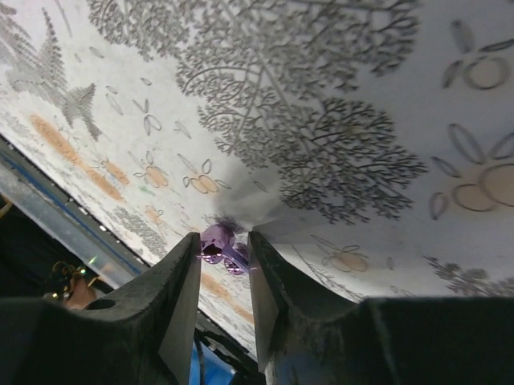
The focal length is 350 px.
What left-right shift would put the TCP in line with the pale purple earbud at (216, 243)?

left by 0.4 cm

